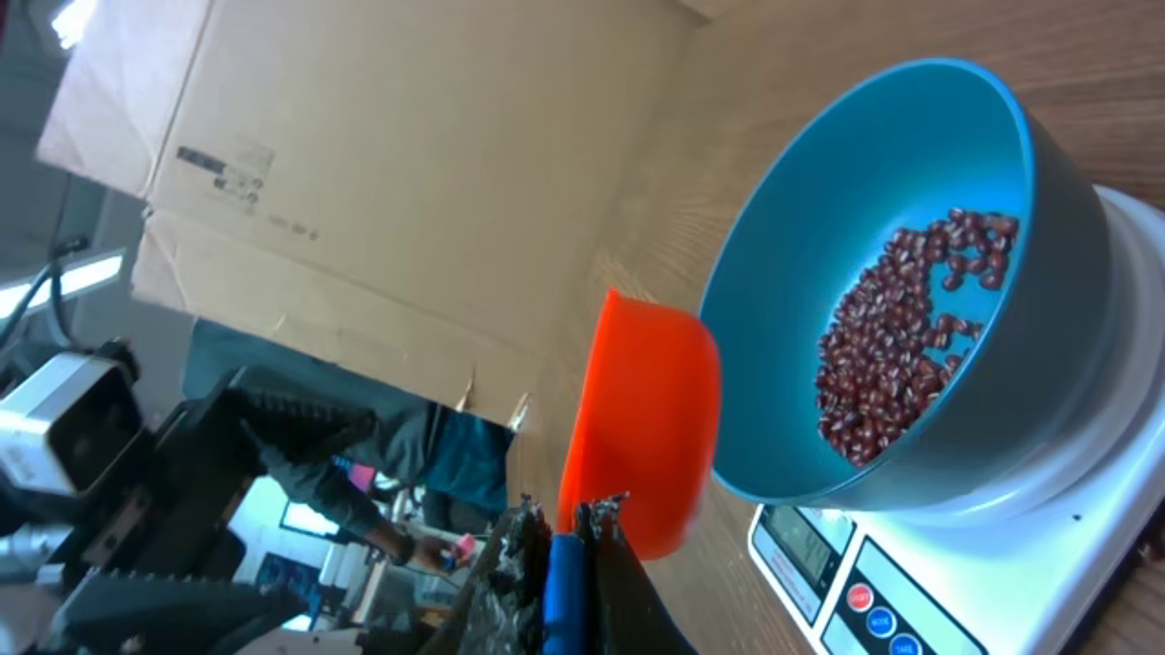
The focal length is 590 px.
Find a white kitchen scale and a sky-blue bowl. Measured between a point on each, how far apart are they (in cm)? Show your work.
White kitchen scale: at (972, 574), depth ≈ 20.5 cm
Sky-blue bowl: at (929, 144), depth ≈ 23.4 cm
Difference across the image ≈ 15.9 cm
Depth difference = 23.4 - 20.5 = 2.9 cm
Total distance = sqrt(difference across the image^2 + depth difference^2) = sqrt(15.9^2 + 2.9^2) = 16.2 cm
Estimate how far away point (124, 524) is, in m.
0.255
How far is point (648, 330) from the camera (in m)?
0.130
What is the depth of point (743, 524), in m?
0.371
